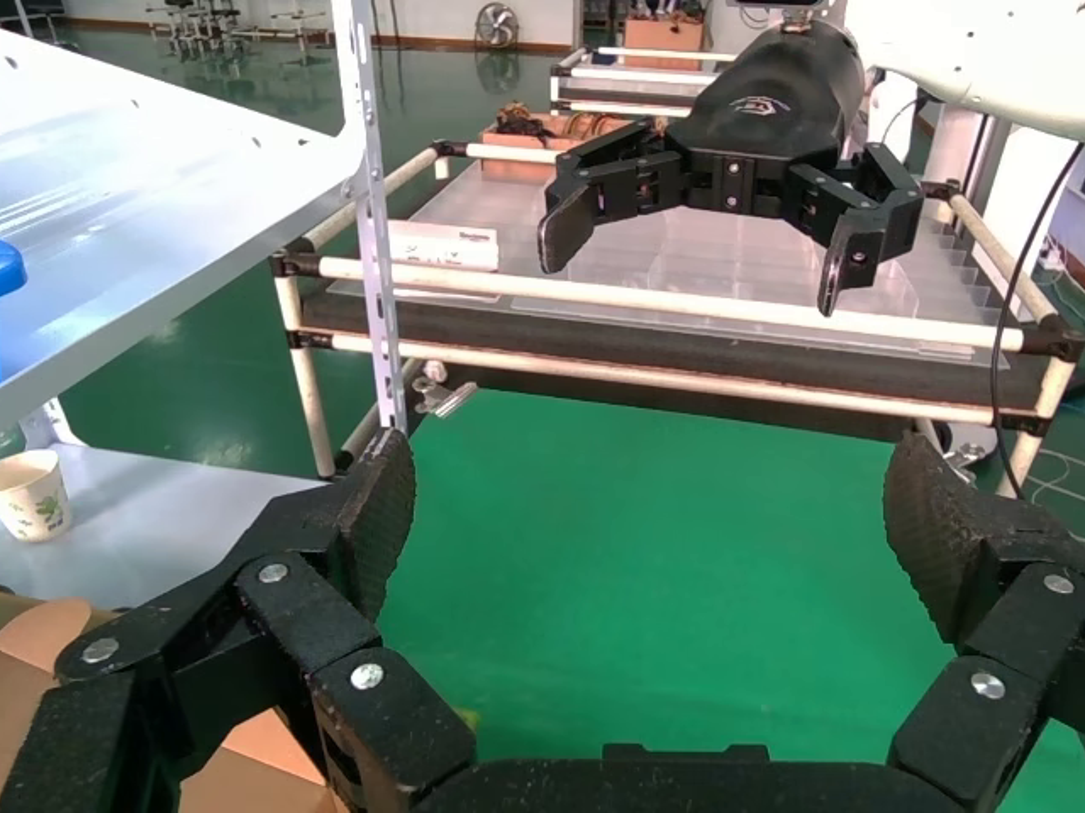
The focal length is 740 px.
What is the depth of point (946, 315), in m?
0.98
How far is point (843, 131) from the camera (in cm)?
32.9
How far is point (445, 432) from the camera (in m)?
0.78
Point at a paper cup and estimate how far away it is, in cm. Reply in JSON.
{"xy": [21, 486], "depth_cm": 76.8}
